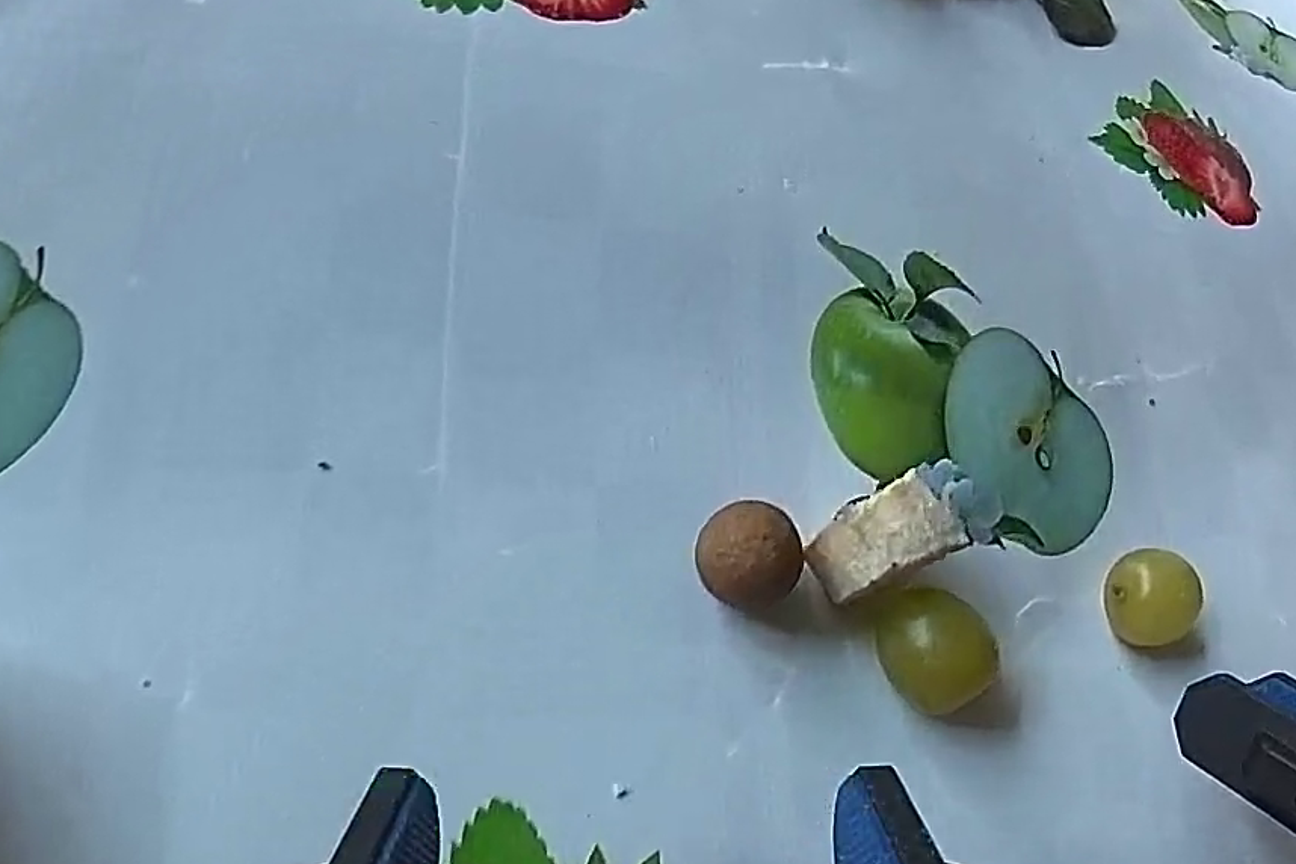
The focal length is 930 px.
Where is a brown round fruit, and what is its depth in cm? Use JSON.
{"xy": [751, 556], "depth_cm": 17.5}
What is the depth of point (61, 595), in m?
0.157
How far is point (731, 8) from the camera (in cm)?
24.2
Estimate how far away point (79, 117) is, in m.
0.181
